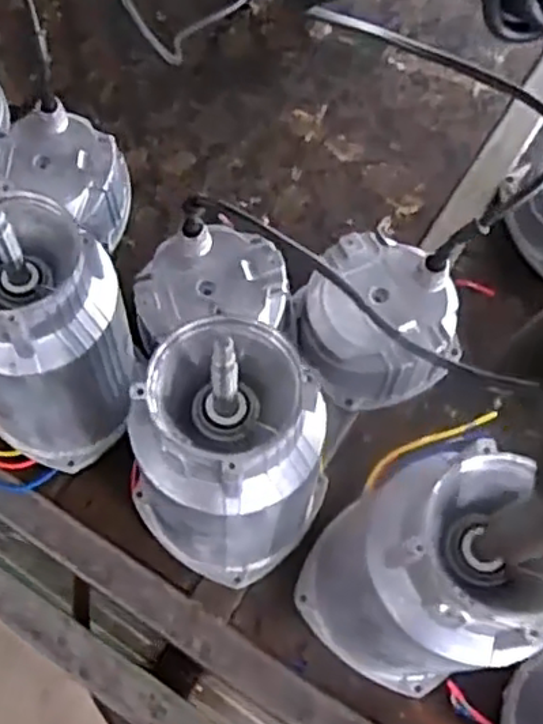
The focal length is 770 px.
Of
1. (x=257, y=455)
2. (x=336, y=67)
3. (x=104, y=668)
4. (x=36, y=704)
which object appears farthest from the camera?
(x=36, y=704)

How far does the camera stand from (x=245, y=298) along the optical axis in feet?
2.015

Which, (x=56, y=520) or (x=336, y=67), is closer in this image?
(x=56, y=520)

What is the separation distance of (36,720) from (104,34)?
3.526 feet

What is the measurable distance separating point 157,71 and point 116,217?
19.4 cm

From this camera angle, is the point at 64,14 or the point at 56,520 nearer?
the point at 56,520

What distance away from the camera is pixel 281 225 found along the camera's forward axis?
735 mm

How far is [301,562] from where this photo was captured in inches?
23.48

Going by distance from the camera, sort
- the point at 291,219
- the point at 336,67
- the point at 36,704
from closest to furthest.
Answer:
the point at 291,219, the point at 336,67, the point at 36,704

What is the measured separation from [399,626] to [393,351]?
0.223 metres

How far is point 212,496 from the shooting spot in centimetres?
44.3

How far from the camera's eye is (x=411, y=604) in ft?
1.457

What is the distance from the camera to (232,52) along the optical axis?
0.815 metres

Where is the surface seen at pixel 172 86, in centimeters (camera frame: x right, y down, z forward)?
(-10.4, -28.0, 79.3)

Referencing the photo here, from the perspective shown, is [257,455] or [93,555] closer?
[257,455]

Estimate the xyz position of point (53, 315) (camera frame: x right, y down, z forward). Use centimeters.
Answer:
(-13.2, -2.8, 45.6)

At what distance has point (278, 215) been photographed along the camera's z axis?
0.738m

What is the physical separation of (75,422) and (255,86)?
1.372ft

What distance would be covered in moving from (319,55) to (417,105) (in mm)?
114

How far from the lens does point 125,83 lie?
79.5 cm

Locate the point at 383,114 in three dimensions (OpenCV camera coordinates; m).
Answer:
(0.107, -0.244, 0.798)

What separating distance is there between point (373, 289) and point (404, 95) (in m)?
0.279

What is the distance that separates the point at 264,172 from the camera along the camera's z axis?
0.760m
